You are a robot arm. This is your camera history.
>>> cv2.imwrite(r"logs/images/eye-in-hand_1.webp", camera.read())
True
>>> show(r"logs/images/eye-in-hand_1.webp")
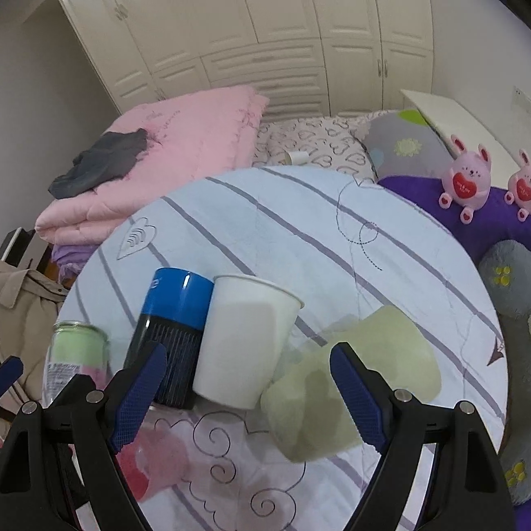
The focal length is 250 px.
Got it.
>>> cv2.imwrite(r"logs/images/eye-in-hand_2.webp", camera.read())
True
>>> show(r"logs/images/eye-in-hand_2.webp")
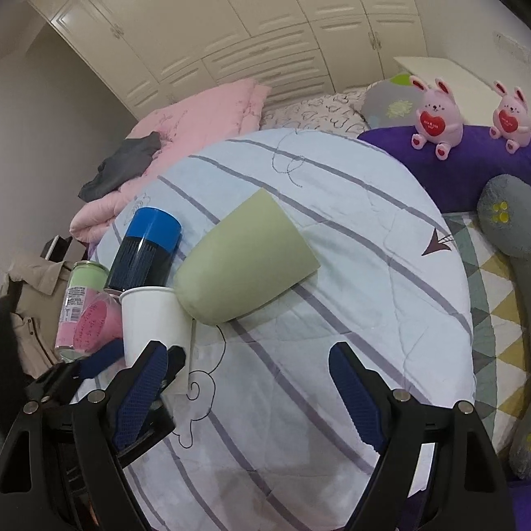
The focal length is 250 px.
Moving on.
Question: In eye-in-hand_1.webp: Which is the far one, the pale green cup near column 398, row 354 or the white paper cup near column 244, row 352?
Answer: the white paper cup

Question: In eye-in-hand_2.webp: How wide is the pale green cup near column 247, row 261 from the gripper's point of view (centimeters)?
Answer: 7.0 cm

